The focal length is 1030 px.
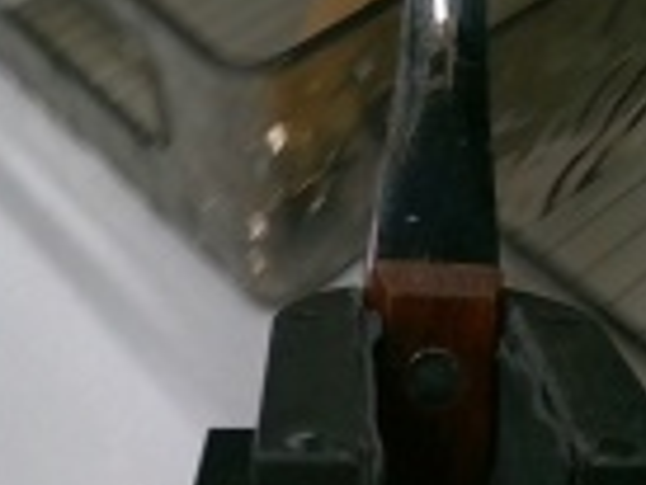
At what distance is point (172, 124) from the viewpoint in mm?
219

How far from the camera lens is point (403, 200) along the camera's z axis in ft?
0.324

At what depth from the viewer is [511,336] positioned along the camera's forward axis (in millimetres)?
94

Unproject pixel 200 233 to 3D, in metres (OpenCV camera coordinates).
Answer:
(-0.029, -0.002, 0.241)

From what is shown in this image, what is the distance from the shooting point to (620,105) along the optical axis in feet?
0.793

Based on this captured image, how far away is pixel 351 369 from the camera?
0.086 m

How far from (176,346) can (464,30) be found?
5.84 inches

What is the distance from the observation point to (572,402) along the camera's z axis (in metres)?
0.080

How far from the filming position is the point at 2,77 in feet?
0.973

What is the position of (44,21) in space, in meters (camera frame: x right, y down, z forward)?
(-0.073, -0.058, 0.271)

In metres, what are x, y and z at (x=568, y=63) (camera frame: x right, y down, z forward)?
(0.050, -0.036, 0.211)

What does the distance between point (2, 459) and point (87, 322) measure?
3.8cm

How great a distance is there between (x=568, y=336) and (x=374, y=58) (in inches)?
4.70

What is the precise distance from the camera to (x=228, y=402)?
0.732 feet

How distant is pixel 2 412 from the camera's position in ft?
0.737

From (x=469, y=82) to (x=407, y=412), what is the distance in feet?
0.106
